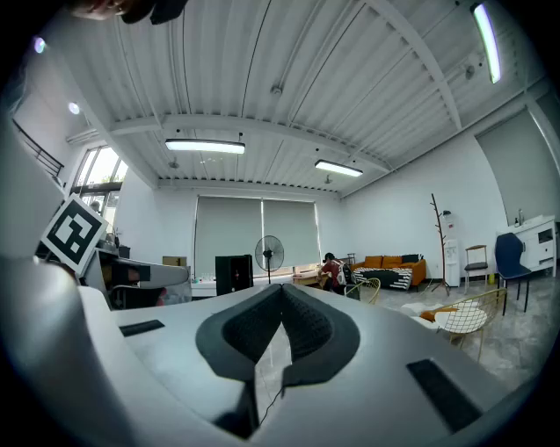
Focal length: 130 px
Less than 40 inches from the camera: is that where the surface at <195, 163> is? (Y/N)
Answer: N.
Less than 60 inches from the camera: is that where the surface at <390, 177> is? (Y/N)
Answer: N.
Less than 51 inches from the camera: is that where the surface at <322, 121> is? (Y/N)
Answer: N.
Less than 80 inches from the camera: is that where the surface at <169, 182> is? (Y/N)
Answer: N.
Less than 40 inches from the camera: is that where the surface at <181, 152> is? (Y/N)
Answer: N.
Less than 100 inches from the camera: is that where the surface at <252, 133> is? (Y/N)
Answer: Y.
